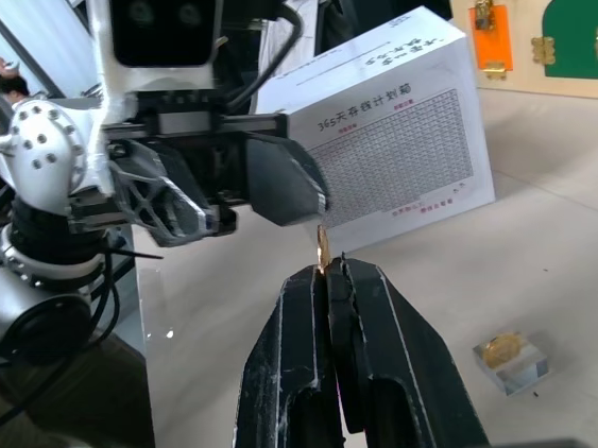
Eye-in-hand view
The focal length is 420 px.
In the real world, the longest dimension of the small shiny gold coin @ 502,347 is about 2.4 cm.
